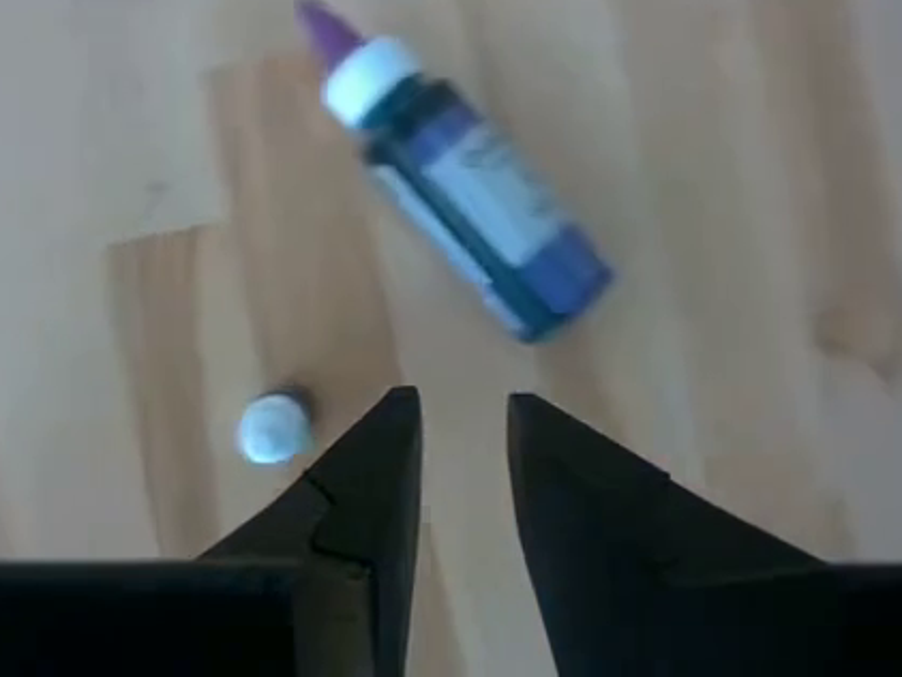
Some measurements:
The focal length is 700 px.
Q: How long is the violet bottle seen at (459, 176), as best you can tell? Answer in inches.
A: Maybe 5.0 inches.
Q: Wider than 0.6 inches? I mean the violet bottle seen at (459, 176).
A: yes
Q: Give the depth of the violet bottle seen at (459, 176) relative to the camera. Answer in inches.
A: 7.5 inches from the camera.
